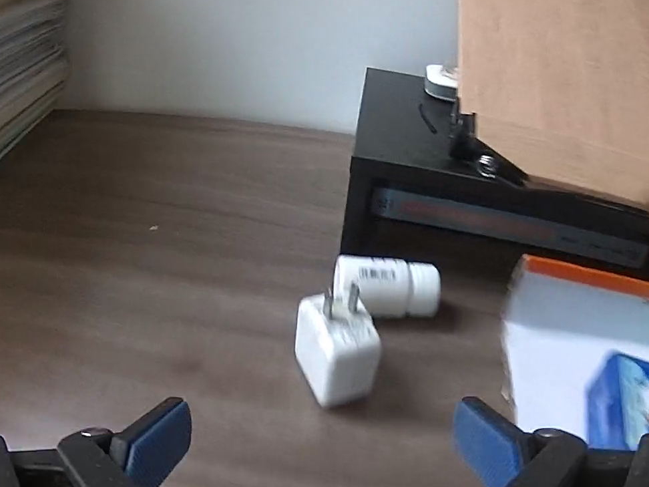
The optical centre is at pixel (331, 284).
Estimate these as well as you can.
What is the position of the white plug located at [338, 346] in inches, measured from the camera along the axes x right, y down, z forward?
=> 0.2, 0.9, 8.3
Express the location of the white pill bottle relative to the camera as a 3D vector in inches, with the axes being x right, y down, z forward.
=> 1.5, -0.1, 10.4
